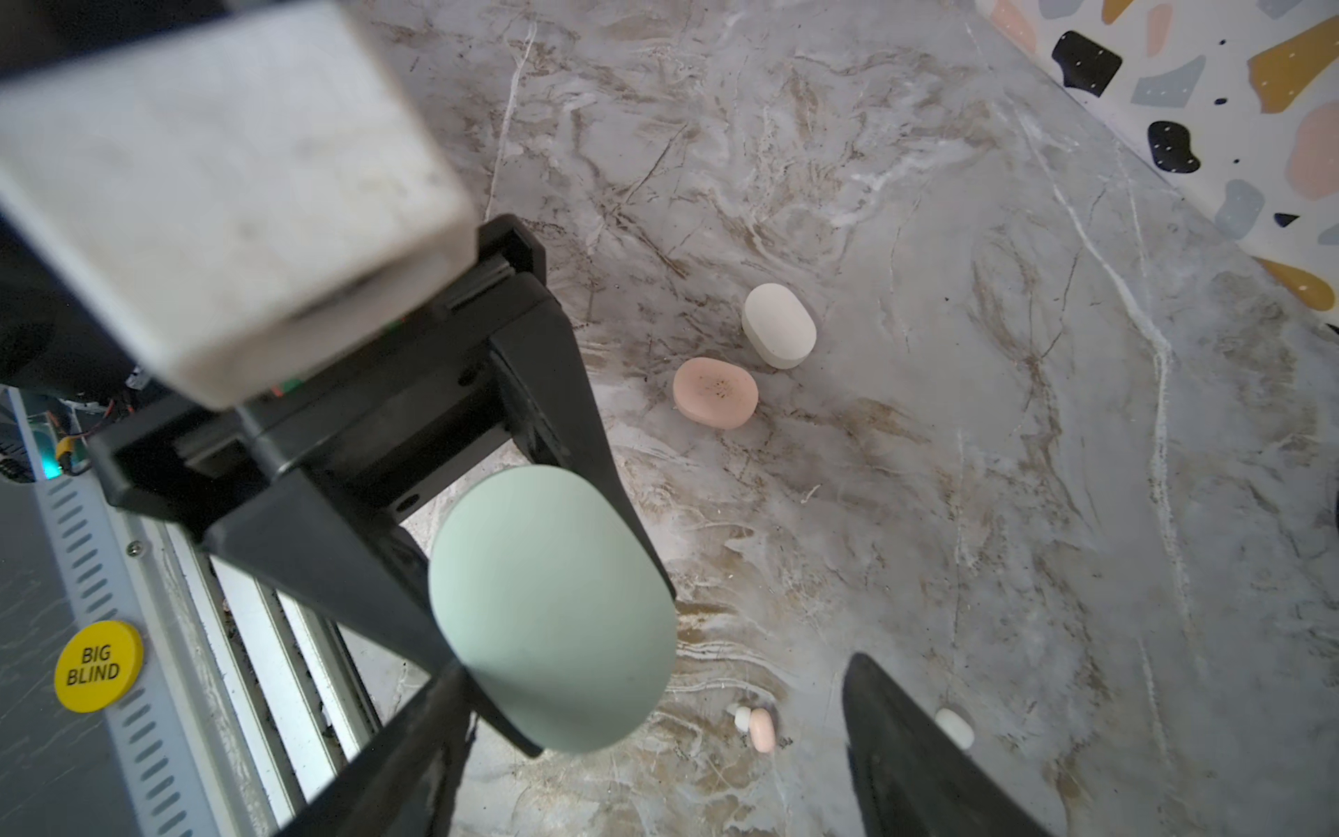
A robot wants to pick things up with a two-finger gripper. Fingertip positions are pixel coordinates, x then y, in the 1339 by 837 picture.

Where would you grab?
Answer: [[737, 753], [773, 692]]

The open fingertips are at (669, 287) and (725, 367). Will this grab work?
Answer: No

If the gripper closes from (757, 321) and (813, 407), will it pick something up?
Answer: No

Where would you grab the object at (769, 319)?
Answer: [[726, 307], [826, 335]]

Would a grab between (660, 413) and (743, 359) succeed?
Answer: Yes

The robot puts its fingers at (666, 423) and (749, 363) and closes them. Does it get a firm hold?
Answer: Yes

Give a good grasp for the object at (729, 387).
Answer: [[704, 443], [720, 357]]

